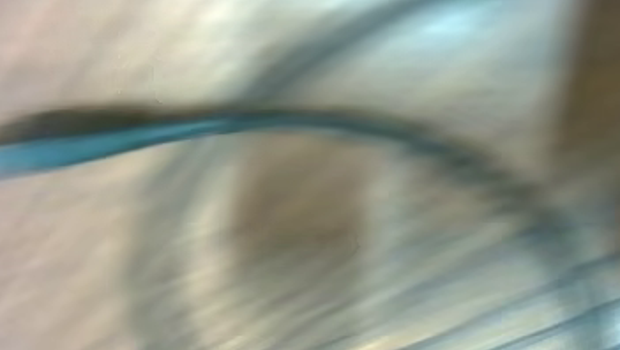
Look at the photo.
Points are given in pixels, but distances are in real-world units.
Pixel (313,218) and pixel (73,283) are 8 centimeters apart.
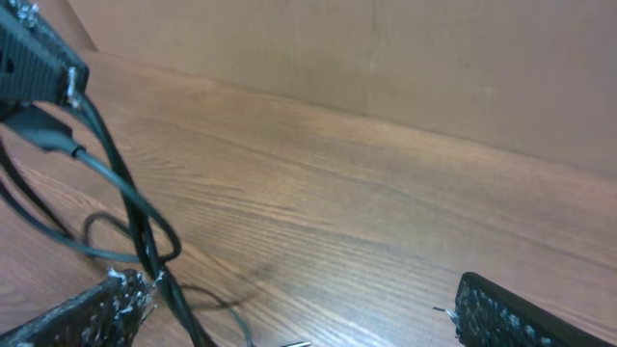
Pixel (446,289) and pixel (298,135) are 36 centimeters apart.
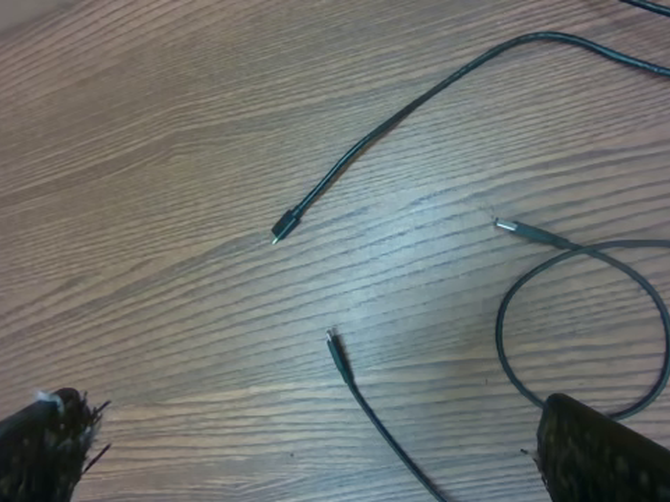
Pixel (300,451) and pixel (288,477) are 2 centimeters apart.
